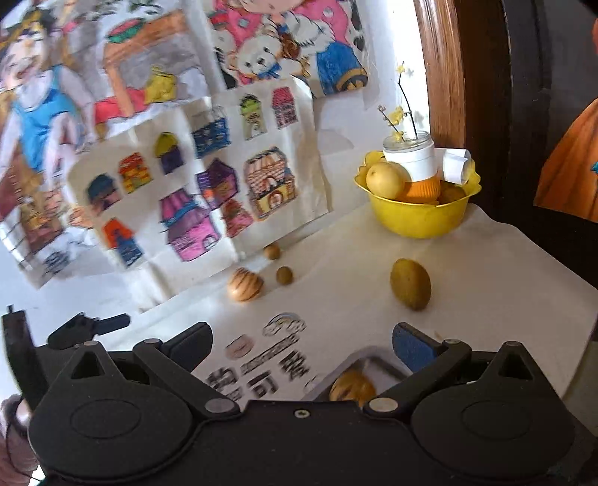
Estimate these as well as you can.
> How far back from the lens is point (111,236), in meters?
0.32 meters.
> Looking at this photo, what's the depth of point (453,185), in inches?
Somewhere near 16 inches.
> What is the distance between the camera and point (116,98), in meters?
Its depth is about 0.24 meters.
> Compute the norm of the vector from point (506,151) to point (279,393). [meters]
About 0.68 meters.
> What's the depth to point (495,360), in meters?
It's roughly 0.07 meters from the lens.
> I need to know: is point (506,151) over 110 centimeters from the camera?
Nope
